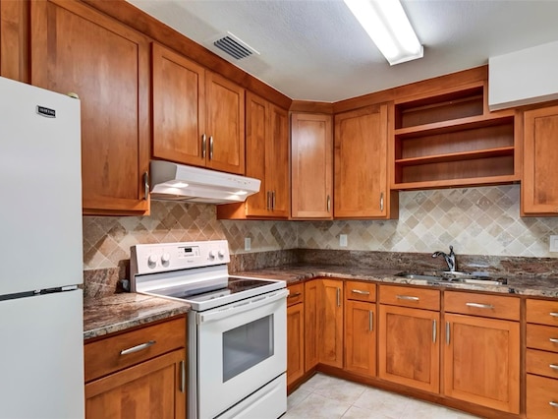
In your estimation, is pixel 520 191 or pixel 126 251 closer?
pixel 126 251

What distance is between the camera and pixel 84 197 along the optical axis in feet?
5.04

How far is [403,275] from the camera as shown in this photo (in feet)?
8.97

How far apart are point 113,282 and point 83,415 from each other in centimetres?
94

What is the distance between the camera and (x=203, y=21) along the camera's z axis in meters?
1.83

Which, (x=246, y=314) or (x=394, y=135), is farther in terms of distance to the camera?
(x=394, y=135)

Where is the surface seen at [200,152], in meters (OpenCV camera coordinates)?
(-0.49, -0.35, 2.13)

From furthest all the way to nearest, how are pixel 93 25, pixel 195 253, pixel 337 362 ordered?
1. pixel 337 362
2. pixel 195 253
3. pixel 93 25

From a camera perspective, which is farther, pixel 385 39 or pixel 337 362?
pixel 337 362

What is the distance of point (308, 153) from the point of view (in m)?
3.08

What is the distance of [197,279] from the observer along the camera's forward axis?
2.38 m

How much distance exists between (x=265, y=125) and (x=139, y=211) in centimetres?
133

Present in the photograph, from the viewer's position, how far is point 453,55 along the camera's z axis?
7.40 ft

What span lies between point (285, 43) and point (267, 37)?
0.13 meters

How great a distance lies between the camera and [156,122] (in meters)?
1.87

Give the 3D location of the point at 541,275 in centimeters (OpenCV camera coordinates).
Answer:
(191, 48, 250)

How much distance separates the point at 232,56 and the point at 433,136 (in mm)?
1824

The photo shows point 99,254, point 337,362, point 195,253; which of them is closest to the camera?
point 99,254

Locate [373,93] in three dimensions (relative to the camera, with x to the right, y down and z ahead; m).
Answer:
(0.80, -0.98, 2.90)

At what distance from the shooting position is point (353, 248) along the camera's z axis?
330cm

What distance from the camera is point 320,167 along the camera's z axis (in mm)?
3095

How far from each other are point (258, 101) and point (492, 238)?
6.97 ft

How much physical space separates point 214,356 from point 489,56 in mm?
2538
